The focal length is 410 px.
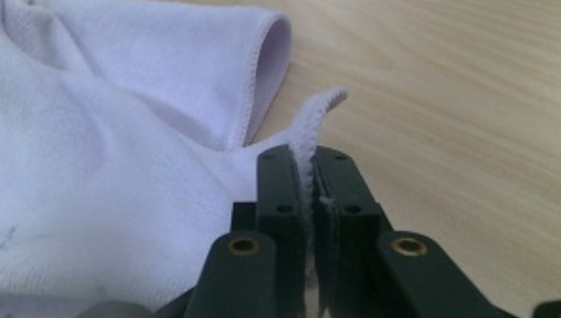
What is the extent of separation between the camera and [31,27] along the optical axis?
202 mm

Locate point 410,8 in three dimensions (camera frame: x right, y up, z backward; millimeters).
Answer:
(70, 81, -223)

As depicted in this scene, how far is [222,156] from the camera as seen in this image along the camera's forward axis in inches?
6.12

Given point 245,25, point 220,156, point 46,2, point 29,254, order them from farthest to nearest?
point 46,2 → point 245,25 → point 220,156 → point 29,254

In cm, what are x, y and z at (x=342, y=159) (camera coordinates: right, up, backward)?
(1.5, 0.0, -10.5)

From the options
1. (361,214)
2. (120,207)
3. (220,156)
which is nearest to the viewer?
(361,214)

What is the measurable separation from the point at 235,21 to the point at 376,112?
0.07 metres

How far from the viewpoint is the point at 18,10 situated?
0.20m

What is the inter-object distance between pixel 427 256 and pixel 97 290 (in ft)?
0.27

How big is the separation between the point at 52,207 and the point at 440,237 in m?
0.13

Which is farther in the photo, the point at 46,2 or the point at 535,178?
the point at 46,2

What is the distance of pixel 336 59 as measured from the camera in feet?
0.67

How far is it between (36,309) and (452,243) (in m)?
0.13

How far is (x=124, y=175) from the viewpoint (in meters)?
0.14

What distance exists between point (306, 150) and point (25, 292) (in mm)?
80

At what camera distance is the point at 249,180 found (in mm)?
137

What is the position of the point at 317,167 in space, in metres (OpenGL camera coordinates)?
(0.009, -0.002, -0.099)

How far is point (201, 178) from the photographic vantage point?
134 millimetres

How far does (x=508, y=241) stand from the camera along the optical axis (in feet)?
0.48

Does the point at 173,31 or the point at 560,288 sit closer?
the point at 560,288

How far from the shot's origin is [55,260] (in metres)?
0.11

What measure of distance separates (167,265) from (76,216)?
39mm

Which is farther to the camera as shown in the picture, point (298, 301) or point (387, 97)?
point (387, 97)
